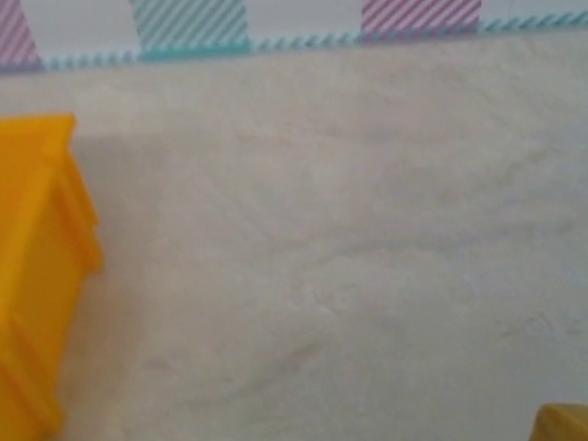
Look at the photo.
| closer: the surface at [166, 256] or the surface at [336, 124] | the surface at [166, 256] |
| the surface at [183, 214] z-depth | 340 mm |
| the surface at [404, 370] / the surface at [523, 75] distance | 239 mm |
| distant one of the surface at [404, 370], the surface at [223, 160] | the surface at [223, 160] |
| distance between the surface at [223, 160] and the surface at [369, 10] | 187 mm |
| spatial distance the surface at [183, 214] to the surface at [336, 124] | 117 mm |
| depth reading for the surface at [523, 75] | 417 mm |
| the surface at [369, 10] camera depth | 471 mm |
